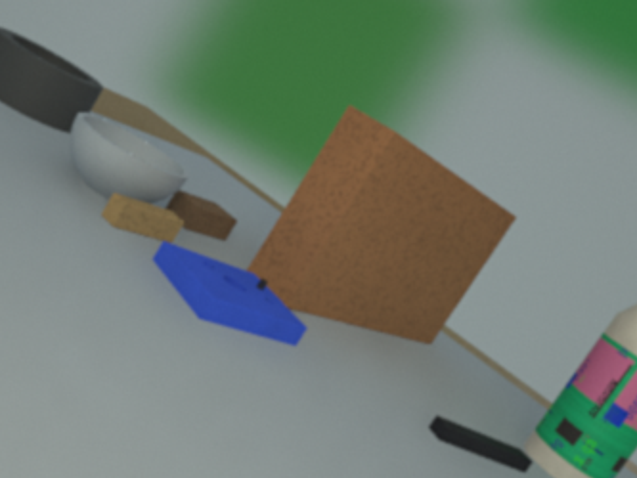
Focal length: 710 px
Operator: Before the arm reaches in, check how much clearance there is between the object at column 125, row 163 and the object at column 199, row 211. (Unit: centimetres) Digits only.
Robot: 1.7
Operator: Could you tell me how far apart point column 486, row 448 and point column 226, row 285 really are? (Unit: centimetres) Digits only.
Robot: 20.0
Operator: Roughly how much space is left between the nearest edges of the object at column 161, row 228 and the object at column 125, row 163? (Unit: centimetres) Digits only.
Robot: 1.3
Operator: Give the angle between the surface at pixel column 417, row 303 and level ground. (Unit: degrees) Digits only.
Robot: 90
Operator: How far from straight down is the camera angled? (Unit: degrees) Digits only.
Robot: 82
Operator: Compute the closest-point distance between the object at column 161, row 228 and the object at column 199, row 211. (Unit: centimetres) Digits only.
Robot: 5.1
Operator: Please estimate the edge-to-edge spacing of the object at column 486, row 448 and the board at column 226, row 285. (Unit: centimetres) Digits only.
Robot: 9.9
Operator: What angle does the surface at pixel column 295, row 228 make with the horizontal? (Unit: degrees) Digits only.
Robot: 90
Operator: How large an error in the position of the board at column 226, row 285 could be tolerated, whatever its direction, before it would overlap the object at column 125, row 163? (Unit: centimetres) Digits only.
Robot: 6.7
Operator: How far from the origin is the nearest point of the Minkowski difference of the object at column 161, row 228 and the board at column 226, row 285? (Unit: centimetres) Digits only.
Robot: 3.6
